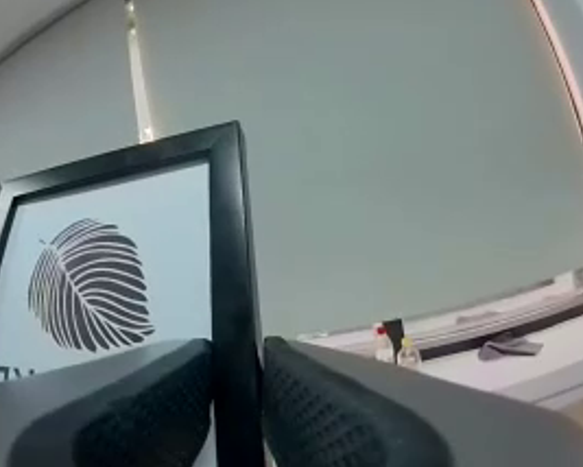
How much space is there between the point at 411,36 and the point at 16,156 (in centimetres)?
253.3

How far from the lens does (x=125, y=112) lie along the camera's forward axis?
1579 mm

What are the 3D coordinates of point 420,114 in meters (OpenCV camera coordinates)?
(0.561, -0.486, 1.332)

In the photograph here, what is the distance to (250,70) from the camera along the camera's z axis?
56.78 inches

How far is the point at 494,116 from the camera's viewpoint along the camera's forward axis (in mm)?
1279

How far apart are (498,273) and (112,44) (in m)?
2.324

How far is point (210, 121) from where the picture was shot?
1.494m

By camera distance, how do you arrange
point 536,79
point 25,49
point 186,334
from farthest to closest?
point 25,49 → point 536,79 → point 186,334

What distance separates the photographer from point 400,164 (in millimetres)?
1363

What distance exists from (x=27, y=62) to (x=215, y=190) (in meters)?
2.717

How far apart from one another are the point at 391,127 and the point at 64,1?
7.494ft

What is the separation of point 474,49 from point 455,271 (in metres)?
0.960

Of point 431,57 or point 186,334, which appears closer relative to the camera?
point 186,334

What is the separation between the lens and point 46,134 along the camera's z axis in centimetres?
170.1

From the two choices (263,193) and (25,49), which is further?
(25,49)

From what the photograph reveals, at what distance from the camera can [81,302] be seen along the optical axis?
12.4 cm

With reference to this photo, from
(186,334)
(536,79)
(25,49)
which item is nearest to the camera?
(186,334)

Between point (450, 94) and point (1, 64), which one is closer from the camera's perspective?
point (450, 94)

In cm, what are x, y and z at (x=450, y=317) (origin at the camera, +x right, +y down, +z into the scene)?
(81.0, 43.8, 166.4)

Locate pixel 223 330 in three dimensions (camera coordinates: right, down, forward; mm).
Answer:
(-24, 36, 119)

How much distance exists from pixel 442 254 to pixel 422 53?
33.98 inches

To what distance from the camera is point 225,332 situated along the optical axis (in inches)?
4.66

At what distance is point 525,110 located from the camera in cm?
125.2
